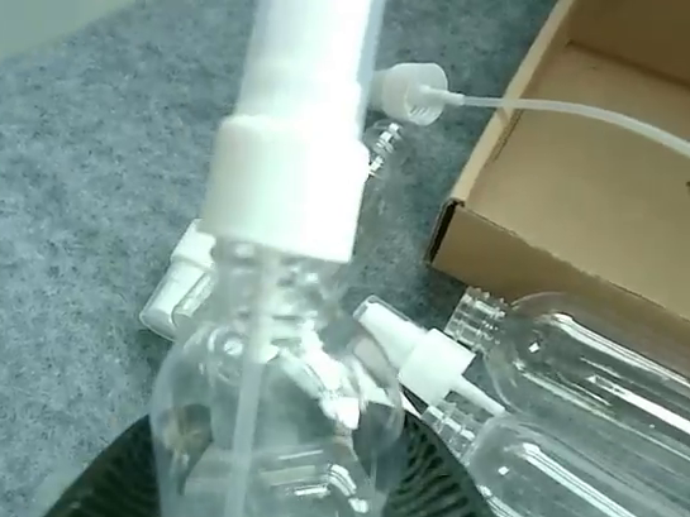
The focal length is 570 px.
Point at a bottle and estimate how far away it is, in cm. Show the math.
Location: (558, 357)
Edge pixels: (565, 423), (621, 321)
Span in the image = sqrt((621 - 565)^2 + (423 - 321)^2) = 116 px
Real span ≈ 3.6 cm
Depth = focal length * real span / span in the image = 570 * 3.6 / 116 = 17.7 cm
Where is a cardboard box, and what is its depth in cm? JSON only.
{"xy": [567, 202], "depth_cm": 23.2}
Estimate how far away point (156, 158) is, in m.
0.242
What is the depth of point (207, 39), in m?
0.273
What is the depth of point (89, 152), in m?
0.243
